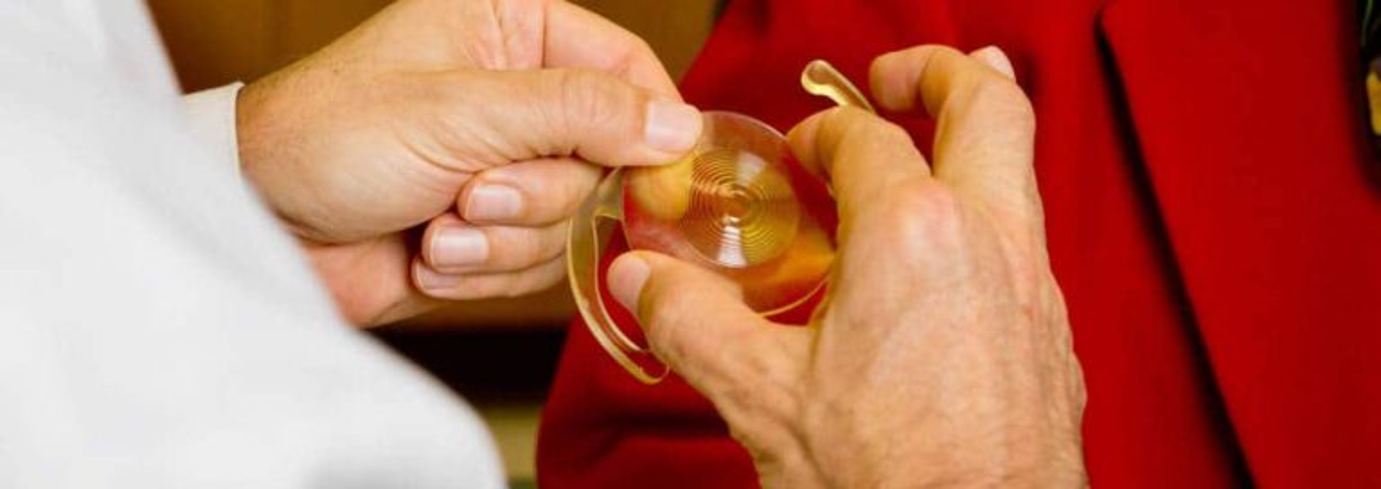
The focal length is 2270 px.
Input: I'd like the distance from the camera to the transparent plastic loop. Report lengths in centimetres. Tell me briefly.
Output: Its depth is about 57.3 cm.
